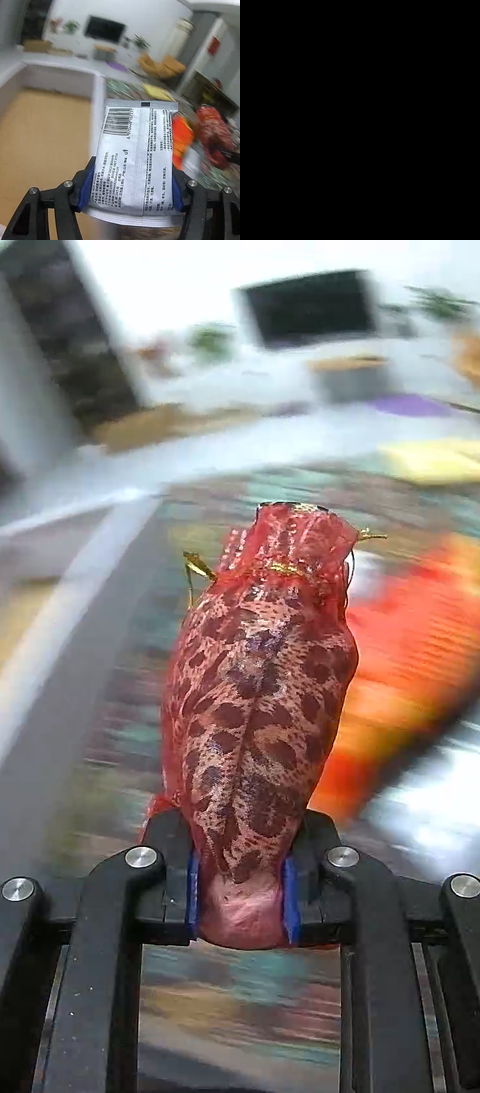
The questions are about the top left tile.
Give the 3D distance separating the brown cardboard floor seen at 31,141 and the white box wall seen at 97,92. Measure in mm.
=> 219
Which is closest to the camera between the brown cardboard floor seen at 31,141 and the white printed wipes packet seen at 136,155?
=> white printed wipes packet
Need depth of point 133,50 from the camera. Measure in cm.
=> 265.1
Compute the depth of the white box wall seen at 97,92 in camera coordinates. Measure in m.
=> 0.338
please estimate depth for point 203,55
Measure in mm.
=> 1957
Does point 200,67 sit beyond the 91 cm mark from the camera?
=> yes
